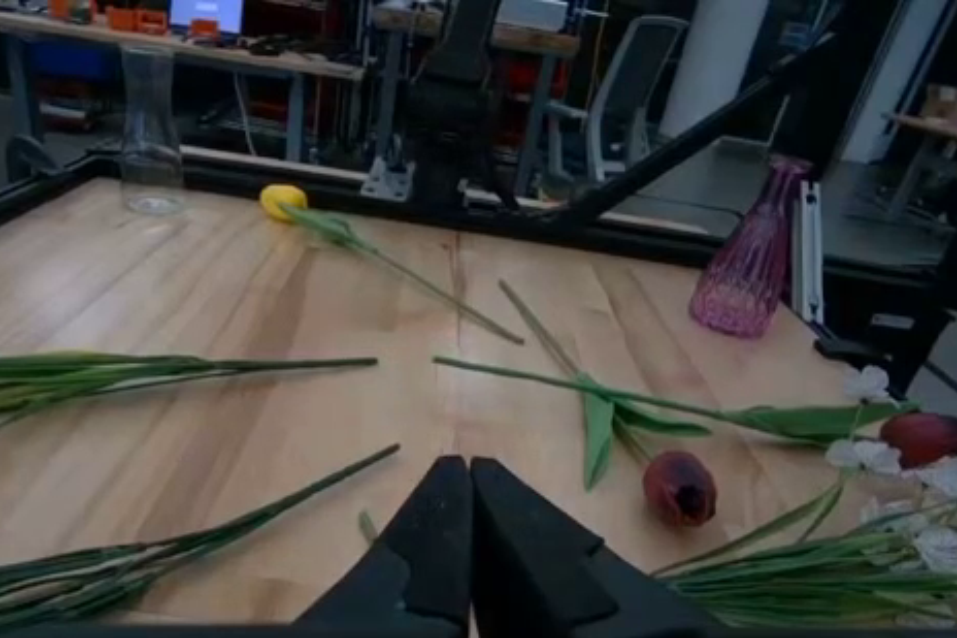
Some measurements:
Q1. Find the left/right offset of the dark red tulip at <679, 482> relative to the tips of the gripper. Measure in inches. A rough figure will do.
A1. 5 in right

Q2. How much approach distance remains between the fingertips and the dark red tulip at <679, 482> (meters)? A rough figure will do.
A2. 0.19 m

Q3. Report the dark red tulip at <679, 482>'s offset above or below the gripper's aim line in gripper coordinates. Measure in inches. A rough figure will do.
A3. 4 in down

